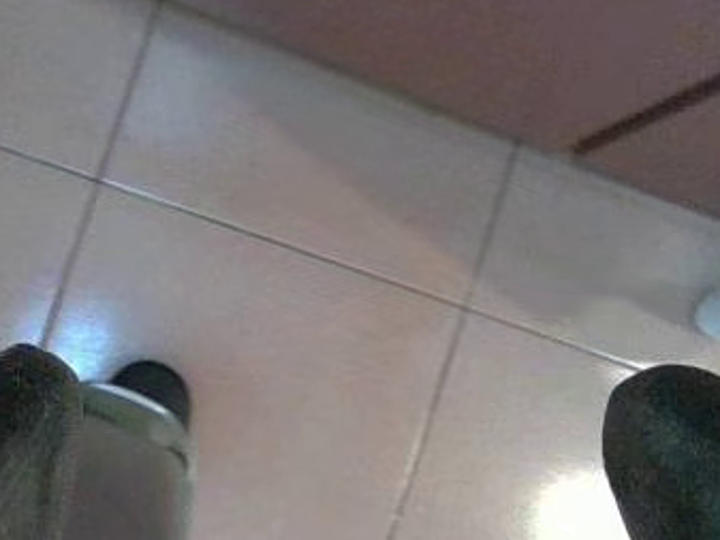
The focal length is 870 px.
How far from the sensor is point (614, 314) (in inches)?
27.45

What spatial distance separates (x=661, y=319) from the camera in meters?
0.704

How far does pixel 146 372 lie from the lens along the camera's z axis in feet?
2.018

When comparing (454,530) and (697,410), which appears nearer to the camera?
(697,410)

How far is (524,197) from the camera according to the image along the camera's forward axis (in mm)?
692

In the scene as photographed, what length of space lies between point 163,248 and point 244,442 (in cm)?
16.1

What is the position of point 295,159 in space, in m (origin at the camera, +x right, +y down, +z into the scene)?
(-0.050, -0.084, 0.663)

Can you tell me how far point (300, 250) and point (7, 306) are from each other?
22.4 centimetres

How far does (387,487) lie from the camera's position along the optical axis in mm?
668

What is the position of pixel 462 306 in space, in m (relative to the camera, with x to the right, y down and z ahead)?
(0.079, 0.029, 0.682)

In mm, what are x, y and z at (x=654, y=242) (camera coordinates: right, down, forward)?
(231, -21, 712)

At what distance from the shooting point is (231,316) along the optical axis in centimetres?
64.7

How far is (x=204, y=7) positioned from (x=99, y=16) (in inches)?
3.53

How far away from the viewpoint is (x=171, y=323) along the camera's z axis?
635 millimetres

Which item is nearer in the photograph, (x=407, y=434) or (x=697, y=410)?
(x=697, y=410)

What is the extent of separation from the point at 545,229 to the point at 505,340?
0.303 feet

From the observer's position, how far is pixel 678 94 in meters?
0.518

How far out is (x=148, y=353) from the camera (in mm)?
630

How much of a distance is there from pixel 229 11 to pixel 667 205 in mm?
375

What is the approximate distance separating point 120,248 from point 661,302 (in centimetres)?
42.2

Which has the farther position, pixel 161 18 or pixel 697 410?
pixel 161 18
